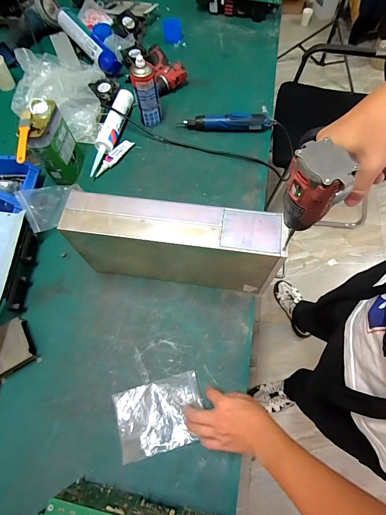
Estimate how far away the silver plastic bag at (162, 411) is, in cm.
55.9
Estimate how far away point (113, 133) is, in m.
0.81
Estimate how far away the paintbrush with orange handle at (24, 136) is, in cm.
62.9
